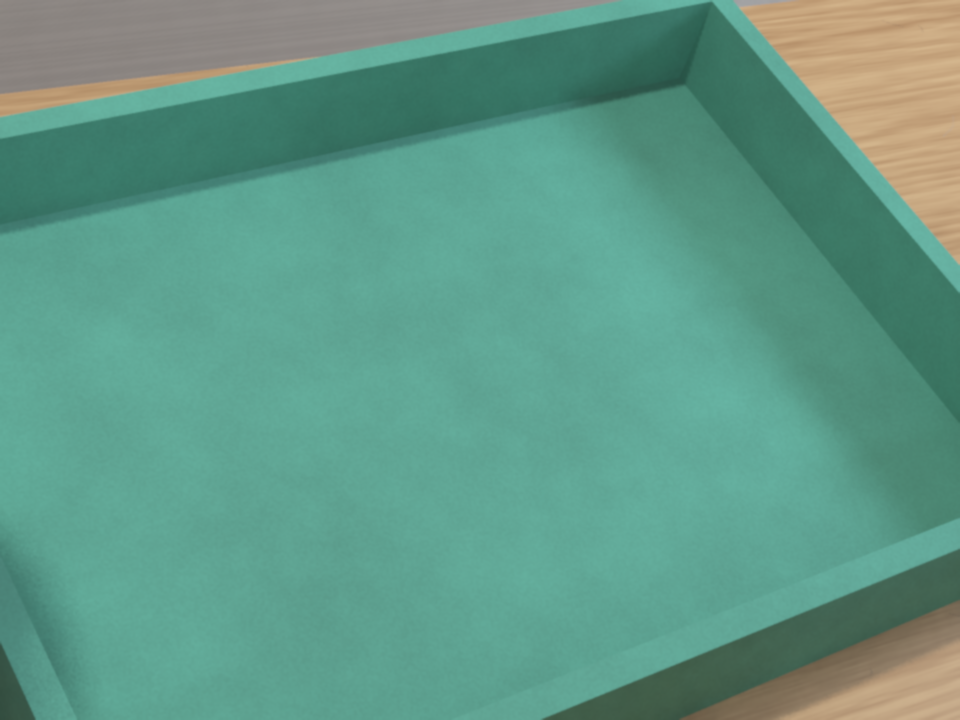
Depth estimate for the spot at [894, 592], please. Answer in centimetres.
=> 41.5
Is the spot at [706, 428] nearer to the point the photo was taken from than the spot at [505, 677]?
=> no
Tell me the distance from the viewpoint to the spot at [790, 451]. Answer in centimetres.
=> 46.0
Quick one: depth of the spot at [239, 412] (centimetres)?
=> 42.6
